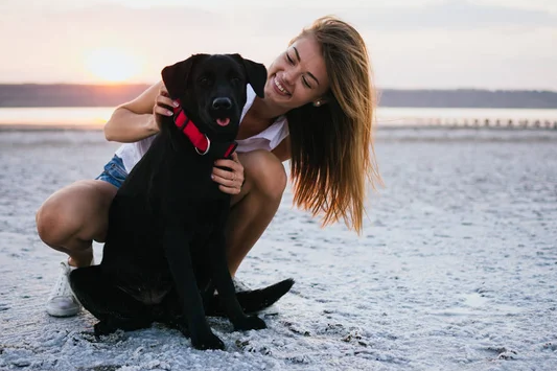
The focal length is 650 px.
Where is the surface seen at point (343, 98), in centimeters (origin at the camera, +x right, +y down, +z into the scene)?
(31, -42, 314)

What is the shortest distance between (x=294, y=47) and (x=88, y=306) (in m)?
1.52

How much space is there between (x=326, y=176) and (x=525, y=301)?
46.3 inches

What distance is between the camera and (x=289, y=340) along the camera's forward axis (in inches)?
103

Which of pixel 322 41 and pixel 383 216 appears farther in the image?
pixel 383 216

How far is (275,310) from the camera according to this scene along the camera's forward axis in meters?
3.05

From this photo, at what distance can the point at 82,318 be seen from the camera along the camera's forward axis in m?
2.97

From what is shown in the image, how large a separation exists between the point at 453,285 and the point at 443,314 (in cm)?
55

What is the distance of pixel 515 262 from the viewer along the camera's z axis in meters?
4.05

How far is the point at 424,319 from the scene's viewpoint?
116 inches

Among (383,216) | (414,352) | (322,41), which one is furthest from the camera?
(383,216)

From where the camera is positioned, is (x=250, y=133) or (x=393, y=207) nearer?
(x=250, y=133)

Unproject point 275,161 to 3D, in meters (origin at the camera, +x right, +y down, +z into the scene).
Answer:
(-0.02, -0.12, 3.19)

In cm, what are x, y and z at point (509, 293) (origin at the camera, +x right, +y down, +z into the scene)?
(119, 56, 334)

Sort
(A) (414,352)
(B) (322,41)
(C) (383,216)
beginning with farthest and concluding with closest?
(C) (383,216) → (B) (322,41) → (A) (414,352)

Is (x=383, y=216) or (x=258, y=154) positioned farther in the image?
(x=383, y=216)

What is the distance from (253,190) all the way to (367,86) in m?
0.77

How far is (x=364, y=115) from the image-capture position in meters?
3.27

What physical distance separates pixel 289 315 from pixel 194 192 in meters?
0.87

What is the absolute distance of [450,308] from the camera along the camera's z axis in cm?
311

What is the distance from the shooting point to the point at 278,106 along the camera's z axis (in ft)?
10.4

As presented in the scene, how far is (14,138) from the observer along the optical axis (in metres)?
16.1

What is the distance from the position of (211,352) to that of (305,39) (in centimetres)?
158
